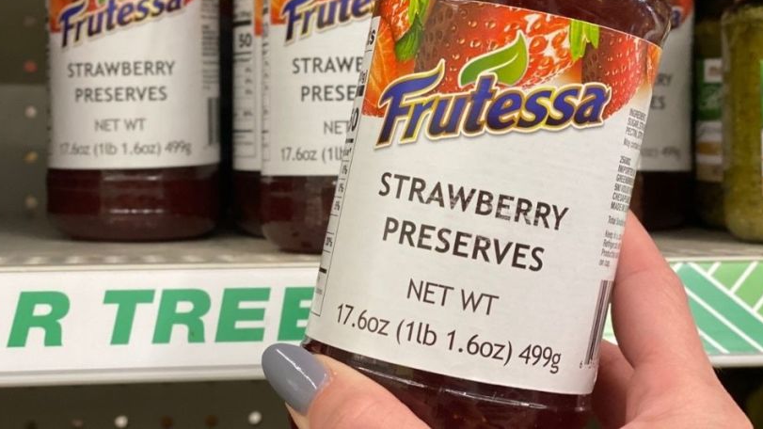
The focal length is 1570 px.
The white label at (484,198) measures seven centimetres across.
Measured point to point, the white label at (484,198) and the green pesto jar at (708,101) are twenty-nine centimetres apart.
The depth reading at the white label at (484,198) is thirty-nine centimetres.
